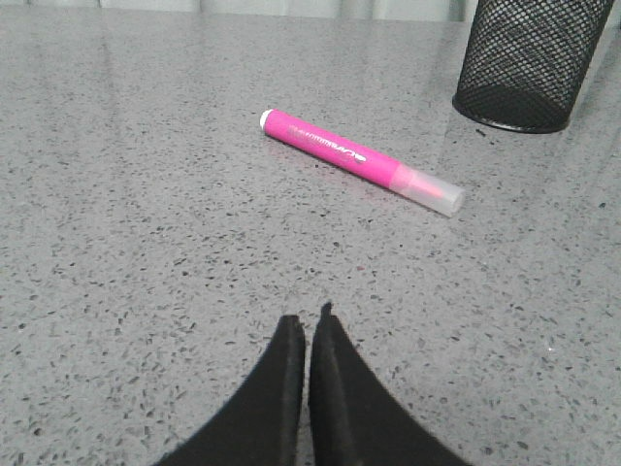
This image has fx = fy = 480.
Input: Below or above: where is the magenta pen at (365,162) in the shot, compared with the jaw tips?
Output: Above.
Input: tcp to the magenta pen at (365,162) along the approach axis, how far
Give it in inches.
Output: Approx. 6.1in.
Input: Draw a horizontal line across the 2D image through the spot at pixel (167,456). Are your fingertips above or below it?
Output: Above.
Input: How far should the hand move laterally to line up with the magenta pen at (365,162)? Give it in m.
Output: Right by 0.032m.
